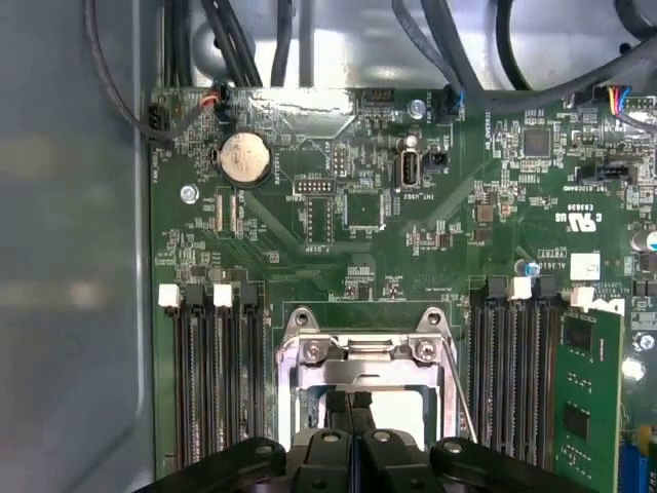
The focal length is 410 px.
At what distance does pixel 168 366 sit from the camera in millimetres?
169

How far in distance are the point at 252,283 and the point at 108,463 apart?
79mm

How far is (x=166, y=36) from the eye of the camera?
179 mm

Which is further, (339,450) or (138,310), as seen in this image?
(138,310)

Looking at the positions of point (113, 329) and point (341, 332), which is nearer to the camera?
point (113, 329)

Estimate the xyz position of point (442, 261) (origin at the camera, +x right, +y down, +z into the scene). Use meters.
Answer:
(0.049, 0.004, 0.173)

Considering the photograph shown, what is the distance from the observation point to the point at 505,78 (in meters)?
0.182

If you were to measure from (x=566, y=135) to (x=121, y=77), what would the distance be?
7.09 inches

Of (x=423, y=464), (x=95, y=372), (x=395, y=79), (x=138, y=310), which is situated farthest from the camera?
(x=395, y=79)

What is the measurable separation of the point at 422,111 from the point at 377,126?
20 millimetres

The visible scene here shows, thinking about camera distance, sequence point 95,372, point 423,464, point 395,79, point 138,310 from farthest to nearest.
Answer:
point 395,79 → point 138,310 → point 95,372 → point 423,464

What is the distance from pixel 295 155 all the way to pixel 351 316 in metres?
0.071

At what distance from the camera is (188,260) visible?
16.9 centimetres

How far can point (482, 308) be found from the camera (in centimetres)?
17.0

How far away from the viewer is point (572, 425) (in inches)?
6.26

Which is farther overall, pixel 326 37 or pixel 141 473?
pixel 326 37

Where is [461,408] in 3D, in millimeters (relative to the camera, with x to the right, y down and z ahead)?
(58, 67, 173)

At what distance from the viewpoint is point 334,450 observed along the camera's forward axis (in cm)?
10.6

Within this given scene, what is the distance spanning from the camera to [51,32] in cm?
11.0

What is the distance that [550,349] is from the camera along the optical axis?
169 millimetres

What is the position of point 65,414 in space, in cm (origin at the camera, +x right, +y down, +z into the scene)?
(-7.4, 4.7, 11.5)

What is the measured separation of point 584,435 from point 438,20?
0.156 meters

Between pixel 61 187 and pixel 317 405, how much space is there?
120mm
